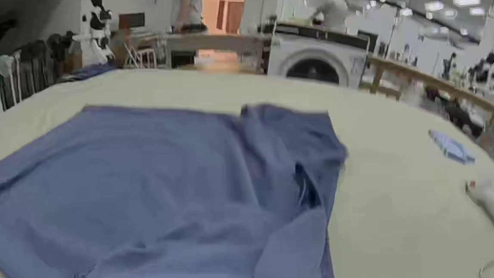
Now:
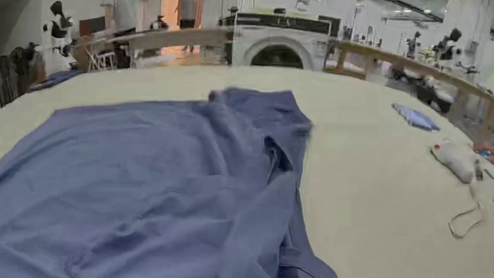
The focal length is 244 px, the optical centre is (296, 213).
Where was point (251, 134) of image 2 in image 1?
[282, 158]
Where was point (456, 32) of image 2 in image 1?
[492, 55]
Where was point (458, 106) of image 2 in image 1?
[490, 130]
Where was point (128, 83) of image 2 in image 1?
[161, 86]
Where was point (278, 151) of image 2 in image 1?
[308, 182]
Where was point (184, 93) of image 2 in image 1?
[217, 104]
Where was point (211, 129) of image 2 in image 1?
[241, 148]
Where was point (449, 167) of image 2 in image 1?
[483, 206]
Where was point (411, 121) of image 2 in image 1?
[447, 152]
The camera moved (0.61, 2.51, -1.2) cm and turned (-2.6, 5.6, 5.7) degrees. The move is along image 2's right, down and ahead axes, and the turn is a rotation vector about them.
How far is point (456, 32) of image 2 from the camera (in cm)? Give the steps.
Match in image 1: (492, 55)
Lens distortion: too large to triangulate
Depth by eye ≈ 271.0 cm
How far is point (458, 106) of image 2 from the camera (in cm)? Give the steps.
Match in image 1: (490, 130)
Lens distortion: too large to triangulate
Depth by eye ≈ 357.8 cm
